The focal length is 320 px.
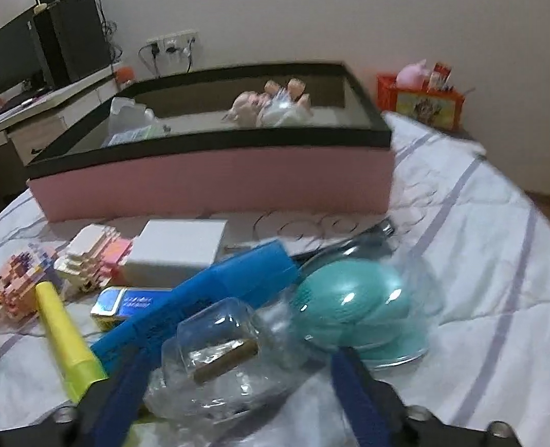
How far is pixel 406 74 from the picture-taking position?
1055 mm

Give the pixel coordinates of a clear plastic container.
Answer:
(225,366)

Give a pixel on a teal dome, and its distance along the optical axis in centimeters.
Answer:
(353,304), 11.4 centimeters

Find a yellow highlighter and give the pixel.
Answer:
[66,335]

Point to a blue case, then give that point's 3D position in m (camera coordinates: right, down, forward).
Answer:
[204,294], at (-0.028, 0.028, 0.120)

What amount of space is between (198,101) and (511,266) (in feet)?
1.229

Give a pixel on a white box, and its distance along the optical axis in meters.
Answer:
[179, 248], 0.159 meters

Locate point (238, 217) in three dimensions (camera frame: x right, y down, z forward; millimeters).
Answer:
(-24, -4, 207)

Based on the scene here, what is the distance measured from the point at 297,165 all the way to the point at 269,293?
0.093 meters

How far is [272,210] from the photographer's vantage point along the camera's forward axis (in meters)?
0.208

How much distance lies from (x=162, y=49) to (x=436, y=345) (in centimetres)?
145.5

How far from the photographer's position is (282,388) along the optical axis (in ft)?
0.342

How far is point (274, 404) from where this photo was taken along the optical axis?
0.109 meters

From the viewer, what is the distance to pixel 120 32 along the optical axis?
112.2 centimetres

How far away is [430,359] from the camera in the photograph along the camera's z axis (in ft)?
0.386

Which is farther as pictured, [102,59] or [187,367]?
[102,59]

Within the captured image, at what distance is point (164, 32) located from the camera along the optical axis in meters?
1.139

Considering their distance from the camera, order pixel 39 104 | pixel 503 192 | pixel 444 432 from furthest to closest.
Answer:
pixel 39 104, pixel 503 192, pixel 444 432

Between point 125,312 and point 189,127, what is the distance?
0.849 ft

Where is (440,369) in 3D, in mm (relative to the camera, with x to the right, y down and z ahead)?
(74, 59, 113)

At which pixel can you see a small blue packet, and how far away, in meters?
(127, 304), 0.139 meters

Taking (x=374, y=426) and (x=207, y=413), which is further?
(x=207, y=413)

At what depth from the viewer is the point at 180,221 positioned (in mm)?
177
